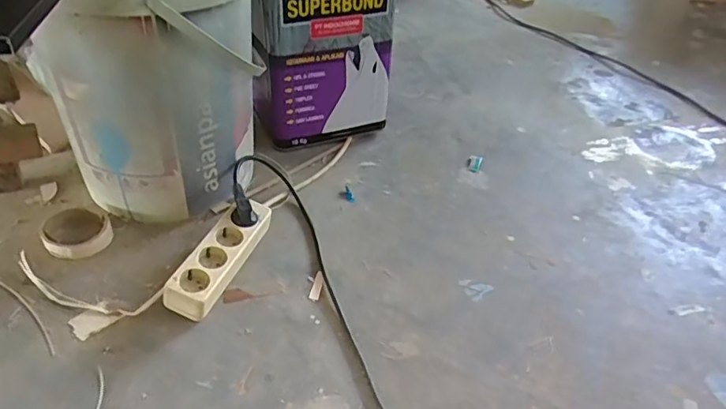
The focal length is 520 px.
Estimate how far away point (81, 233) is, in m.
0.749
